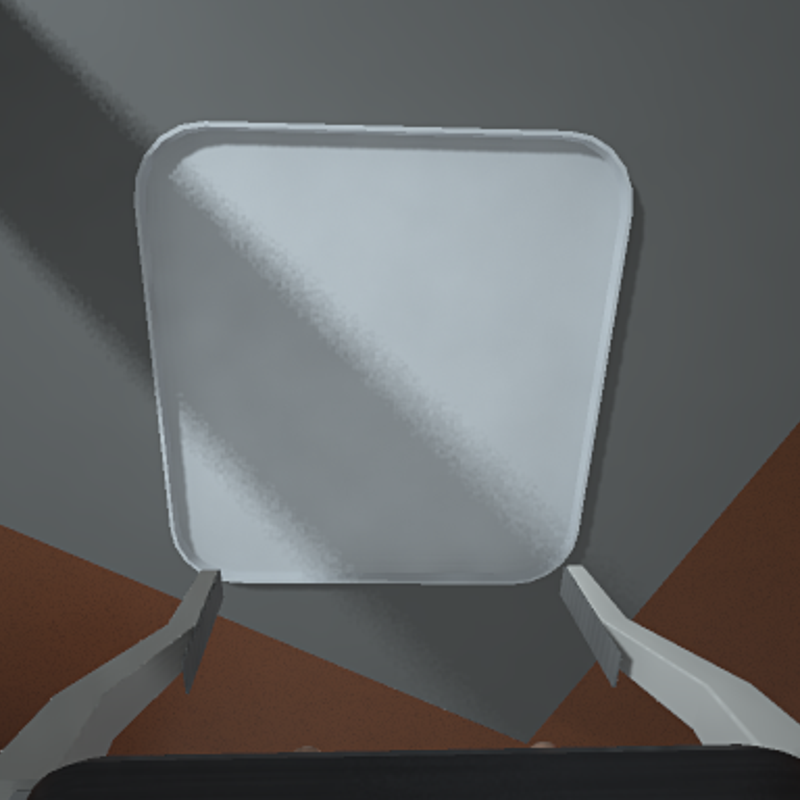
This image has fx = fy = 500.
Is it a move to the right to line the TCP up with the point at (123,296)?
no
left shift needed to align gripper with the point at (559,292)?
no
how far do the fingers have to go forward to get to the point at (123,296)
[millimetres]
Around 164 millimetres forward.
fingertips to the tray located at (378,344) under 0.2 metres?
yes
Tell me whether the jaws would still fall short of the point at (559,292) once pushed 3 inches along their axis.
yes
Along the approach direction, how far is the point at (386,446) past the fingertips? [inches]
6.3 inches or so.
